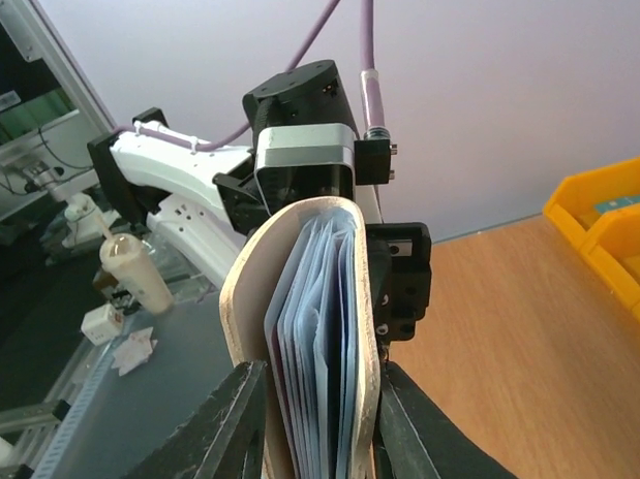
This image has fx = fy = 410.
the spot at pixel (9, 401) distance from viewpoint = 2219 millimeters
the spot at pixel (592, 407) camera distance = 444 millimeters
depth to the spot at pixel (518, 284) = 614 millimeters
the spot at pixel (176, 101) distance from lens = 687 millimeters
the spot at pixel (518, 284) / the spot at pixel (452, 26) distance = 405 millimeters
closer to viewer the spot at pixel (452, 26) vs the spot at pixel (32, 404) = the spot at pixel (452, 26)
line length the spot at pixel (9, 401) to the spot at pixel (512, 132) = 2776 millimeters
